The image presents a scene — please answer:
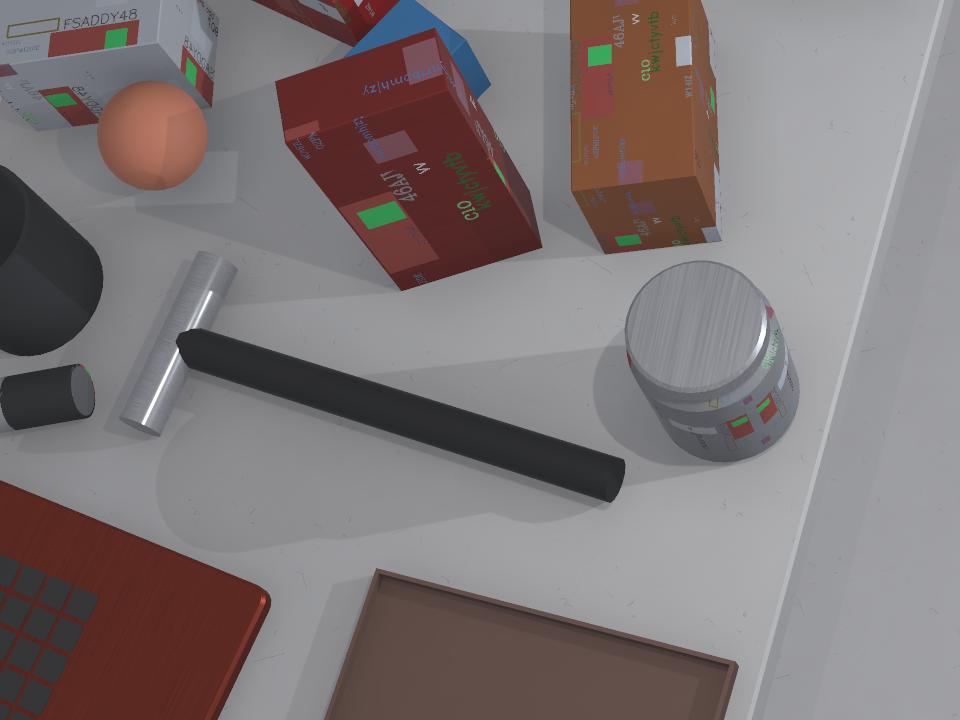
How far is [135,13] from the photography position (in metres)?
1.161

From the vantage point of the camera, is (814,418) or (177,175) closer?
(814,418)

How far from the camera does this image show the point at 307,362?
110.5 centimetres

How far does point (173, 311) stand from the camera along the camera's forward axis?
3.734ft

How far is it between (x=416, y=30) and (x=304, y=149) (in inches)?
7.27

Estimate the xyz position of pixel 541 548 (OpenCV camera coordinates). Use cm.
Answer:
(3.3, 10.2, 104.3)

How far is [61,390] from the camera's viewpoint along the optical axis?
1.132m

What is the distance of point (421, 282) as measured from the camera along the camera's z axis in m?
1.122

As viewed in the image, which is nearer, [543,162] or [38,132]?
[543,162]

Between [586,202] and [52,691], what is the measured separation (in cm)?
40.3

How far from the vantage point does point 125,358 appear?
1166 mm

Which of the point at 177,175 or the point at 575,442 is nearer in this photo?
the point at 575,442

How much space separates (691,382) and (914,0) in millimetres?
306

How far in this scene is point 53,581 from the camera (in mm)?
1107

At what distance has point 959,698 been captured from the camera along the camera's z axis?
70.35 inches

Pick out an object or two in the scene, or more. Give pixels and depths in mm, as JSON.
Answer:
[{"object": "jar", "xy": [712, 361], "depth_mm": 944}, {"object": "hammer", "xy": [341, 394], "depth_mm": 1085}]

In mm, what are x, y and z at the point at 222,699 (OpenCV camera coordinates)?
(-141, 185, 1056)

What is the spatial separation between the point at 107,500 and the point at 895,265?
1.067 metres
